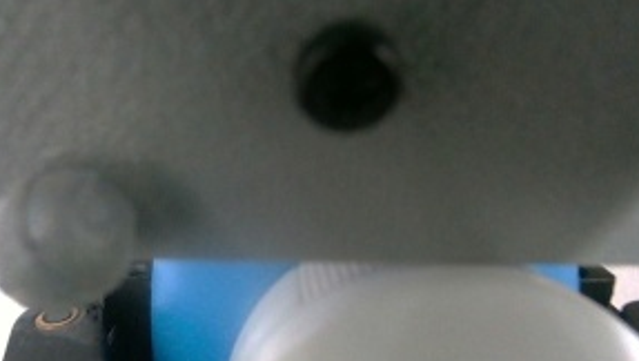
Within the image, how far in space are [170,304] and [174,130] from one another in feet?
0.146

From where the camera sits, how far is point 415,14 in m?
0.045

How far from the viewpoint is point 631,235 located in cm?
6.3

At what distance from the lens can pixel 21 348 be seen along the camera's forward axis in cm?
7.4

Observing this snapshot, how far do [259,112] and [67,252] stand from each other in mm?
25

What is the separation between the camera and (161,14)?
4.2cm

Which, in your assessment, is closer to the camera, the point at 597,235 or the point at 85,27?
the point at 85,27

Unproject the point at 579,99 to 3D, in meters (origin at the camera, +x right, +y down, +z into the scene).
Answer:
(0.027, -0.008, 0.051)

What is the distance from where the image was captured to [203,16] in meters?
0.043

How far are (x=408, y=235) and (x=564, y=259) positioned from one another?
0.022 metres

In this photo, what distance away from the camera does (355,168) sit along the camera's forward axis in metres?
0.054

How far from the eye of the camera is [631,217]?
0.062 metres

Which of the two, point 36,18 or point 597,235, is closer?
point 36,18

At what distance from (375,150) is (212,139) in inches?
0.68

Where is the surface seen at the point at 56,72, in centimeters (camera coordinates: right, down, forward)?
(-2.5, -1.0, 4.4)

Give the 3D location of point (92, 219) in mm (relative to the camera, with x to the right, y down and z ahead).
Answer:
(-24, 4, 50)

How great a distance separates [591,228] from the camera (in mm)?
62

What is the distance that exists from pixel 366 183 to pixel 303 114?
1.1 cm

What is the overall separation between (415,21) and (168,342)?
6.8 centimetres

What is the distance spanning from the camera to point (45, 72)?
44 millimetres
